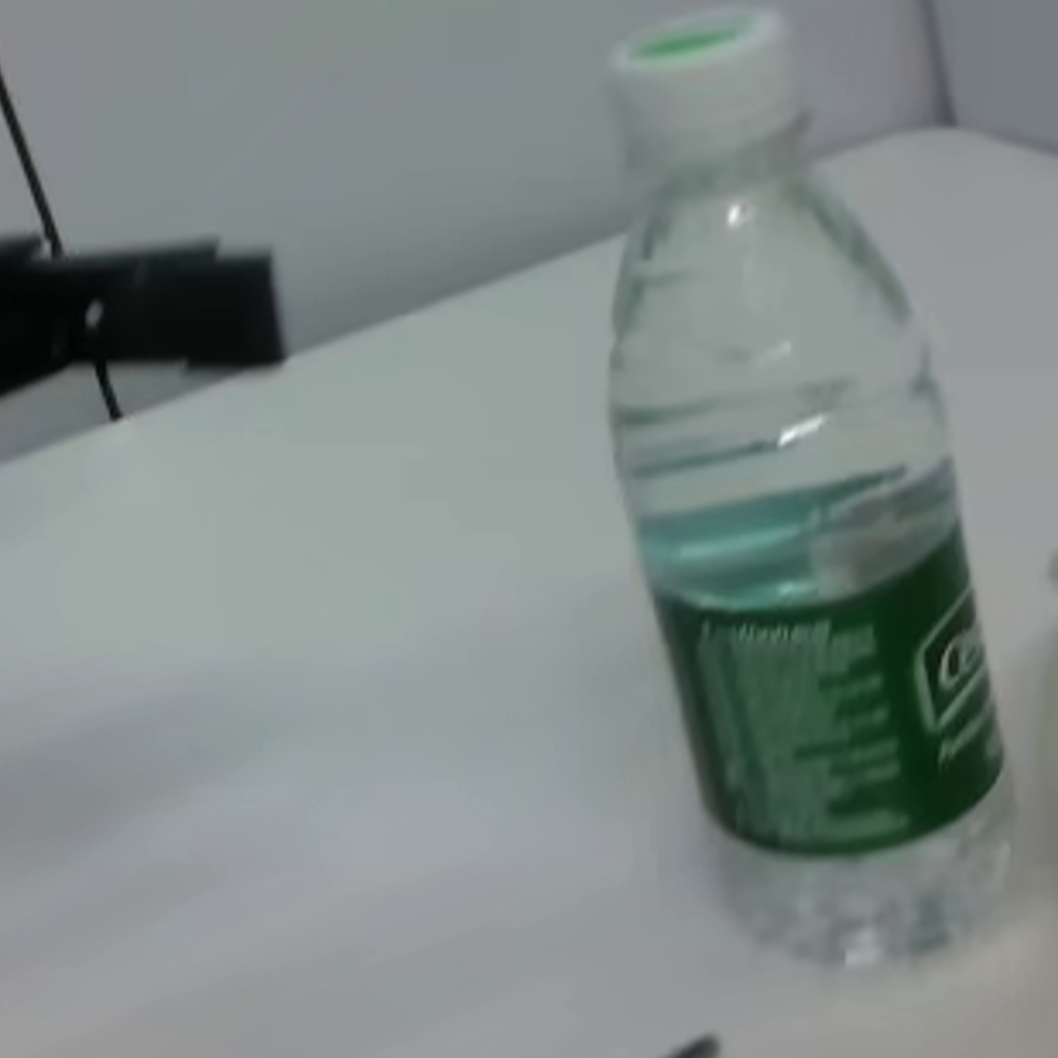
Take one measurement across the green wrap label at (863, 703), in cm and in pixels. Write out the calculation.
Actual size ≈ 5.5 cm
Edges: (691, 738), (986, 679)
Size in pixels = √((986 - 691)² + (738 - 679)²) = 301 px
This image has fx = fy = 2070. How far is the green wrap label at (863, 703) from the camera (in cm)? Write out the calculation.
Depth = focal length · actual size / size in pixels = 2070 · 5.5 / 301 = 37.8 cm
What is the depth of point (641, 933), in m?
0.425
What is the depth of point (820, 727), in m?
0.373
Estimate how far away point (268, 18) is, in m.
0.781
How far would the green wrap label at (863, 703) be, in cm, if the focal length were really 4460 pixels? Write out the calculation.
Depth = focal length · actual size / size in pixels = 4460 · 5.5 / 301 = 81.5 cm
